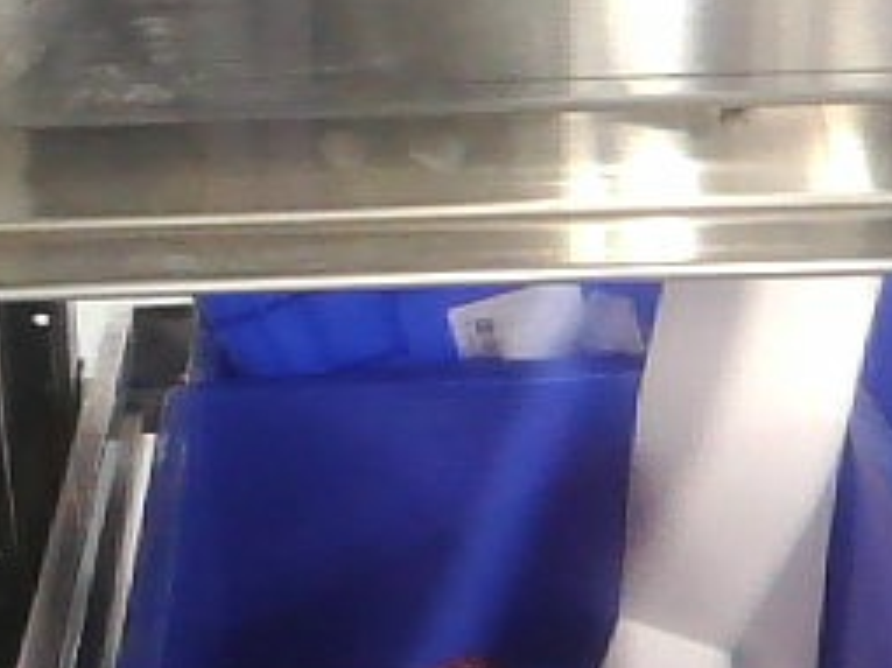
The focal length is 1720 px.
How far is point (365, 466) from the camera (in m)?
0.90
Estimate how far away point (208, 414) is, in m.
0.89
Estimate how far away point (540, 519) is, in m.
0.90
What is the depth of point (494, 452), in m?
0.90
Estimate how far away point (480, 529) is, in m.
0.91
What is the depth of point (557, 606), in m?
0.92
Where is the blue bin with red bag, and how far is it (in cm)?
(292, 529), 90.7 cm
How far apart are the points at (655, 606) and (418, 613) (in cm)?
12.6
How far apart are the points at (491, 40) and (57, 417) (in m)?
1.04
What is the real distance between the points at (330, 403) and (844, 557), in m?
0.27
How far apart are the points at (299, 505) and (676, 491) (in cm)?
19.6
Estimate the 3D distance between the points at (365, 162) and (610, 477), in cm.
62.1
